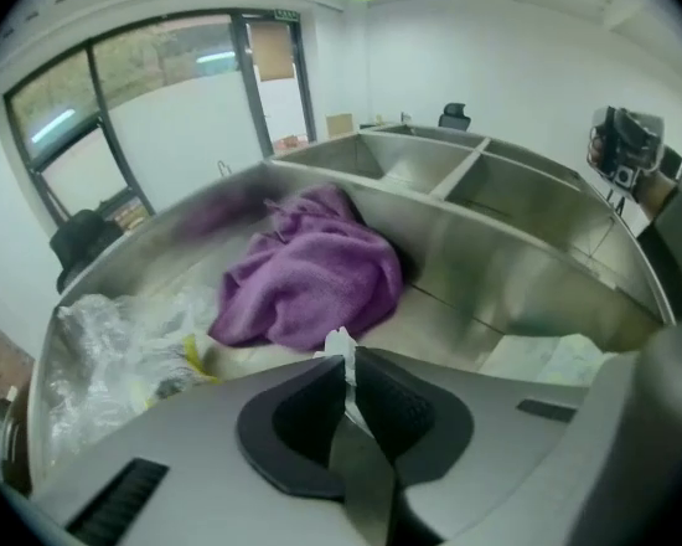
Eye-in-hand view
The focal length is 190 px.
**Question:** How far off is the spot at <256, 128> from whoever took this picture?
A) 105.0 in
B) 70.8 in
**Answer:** B

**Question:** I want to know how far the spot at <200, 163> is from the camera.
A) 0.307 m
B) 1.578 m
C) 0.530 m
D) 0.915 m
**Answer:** B

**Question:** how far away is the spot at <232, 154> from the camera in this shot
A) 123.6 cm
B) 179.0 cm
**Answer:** B

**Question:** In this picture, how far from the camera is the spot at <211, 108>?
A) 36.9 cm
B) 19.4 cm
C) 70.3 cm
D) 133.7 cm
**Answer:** D

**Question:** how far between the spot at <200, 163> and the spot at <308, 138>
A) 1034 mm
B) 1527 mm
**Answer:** B

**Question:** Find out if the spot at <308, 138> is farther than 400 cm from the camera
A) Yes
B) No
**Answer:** B

